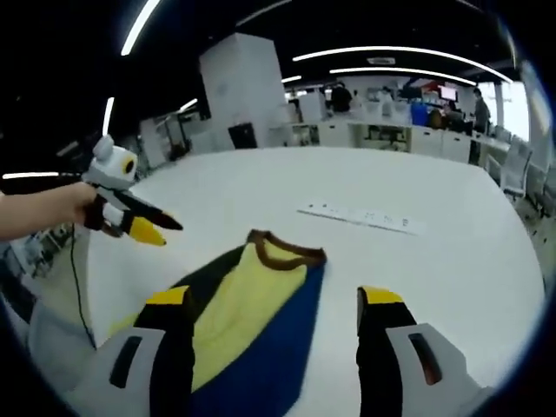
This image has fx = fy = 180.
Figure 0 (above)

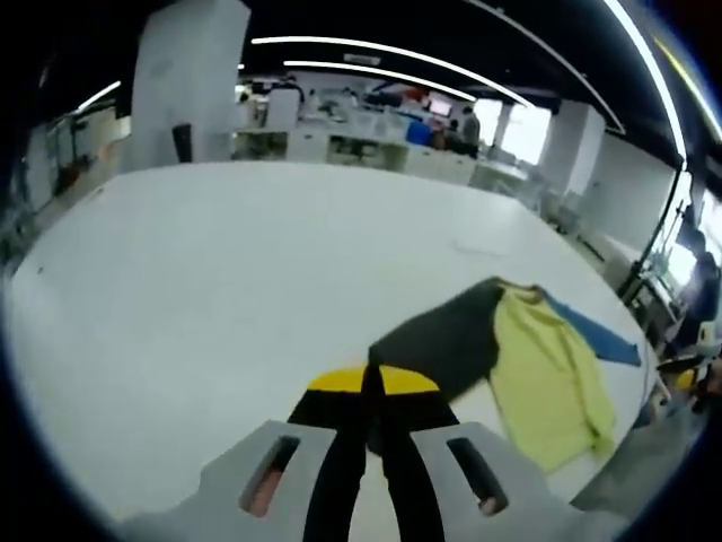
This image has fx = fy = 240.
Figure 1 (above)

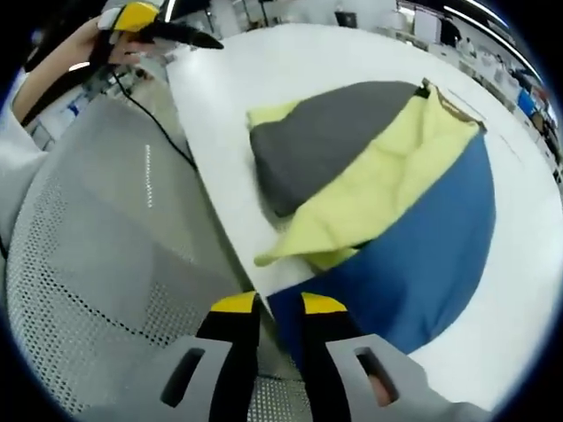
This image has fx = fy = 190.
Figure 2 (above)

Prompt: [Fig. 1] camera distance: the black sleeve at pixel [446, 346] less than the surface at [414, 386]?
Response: no

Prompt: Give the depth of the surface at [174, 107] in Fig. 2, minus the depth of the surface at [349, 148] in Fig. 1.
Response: -365.3 cm

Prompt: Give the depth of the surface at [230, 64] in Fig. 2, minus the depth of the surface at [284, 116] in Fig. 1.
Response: -140.0 cm

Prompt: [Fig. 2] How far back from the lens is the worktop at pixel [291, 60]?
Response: approx. 35.8 cm

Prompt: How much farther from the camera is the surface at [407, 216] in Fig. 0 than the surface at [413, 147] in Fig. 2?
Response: 17.3 cm

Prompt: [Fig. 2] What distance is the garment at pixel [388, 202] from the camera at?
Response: approx. 12.0 cm

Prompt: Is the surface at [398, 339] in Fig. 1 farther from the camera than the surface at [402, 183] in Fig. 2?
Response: yes

